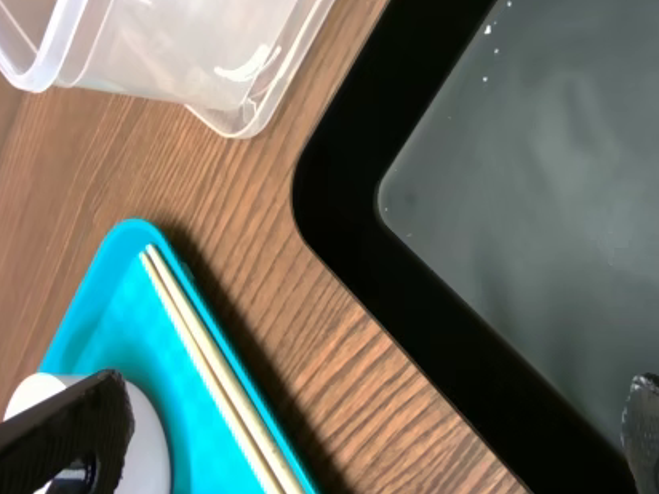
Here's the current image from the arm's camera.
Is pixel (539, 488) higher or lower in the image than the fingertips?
In the image, pixel (539, 488) appears lower than the fingertips.
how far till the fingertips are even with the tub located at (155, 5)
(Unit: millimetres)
Around 140 millimetres to go.
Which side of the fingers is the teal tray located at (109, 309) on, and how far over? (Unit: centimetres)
Approximately 17.6 centimetres left.
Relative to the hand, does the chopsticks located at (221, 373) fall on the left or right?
Going by the photo, left.
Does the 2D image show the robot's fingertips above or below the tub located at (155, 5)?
In the 2D image, the robot's fingertips are below the tub located at (155, 5).
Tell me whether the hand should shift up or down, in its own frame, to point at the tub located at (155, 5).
In the gripper frame, the vertical direction toward the tub located at (155, 5) is up.
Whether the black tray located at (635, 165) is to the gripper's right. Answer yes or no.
Yes
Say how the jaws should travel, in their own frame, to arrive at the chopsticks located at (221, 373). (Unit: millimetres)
Move the gripper 78 millimetres left, 112 millimetres down and 131 millimetres forward.
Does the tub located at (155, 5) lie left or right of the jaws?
I'd say left.
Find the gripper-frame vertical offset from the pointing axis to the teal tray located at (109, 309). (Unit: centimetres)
In the end effector's frame, the vertical correction needed to align with the teal tray located at (109, 309) is 12.9 centimetres down.
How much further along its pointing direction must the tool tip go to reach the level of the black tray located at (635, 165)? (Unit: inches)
About 3.4 inches, forward only.
